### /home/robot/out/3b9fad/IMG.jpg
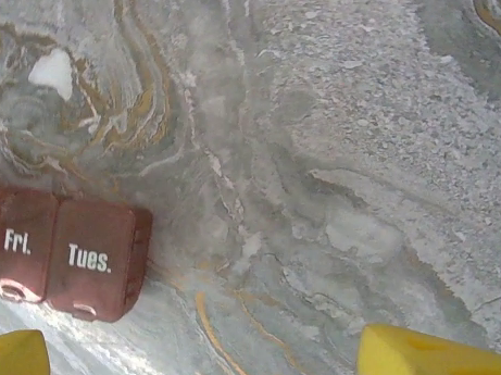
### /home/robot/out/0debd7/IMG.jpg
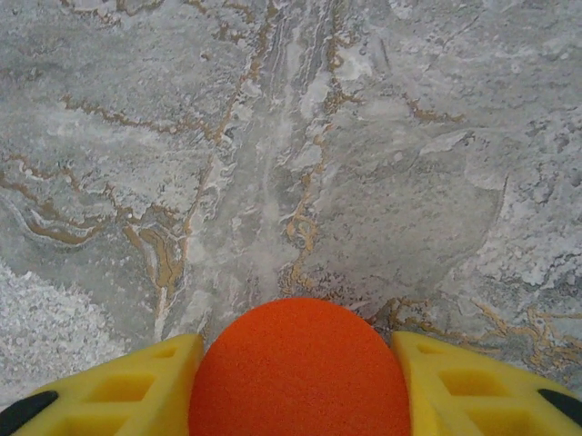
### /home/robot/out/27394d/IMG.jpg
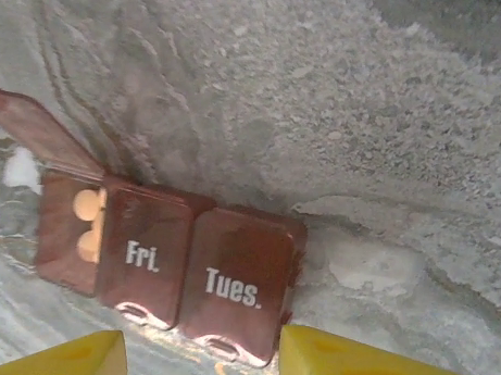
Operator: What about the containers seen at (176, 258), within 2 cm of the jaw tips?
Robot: No
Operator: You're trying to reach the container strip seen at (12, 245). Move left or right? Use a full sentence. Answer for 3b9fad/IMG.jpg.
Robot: For alignment with the container strip seen at (12, 245), the direction of travel is left.
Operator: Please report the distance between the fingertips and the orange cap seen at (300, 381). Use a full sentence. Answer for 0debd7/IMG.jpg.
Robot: Distance from the claw tips to the orange cap seen at (300, 381) is estimated at 1.7 cm.
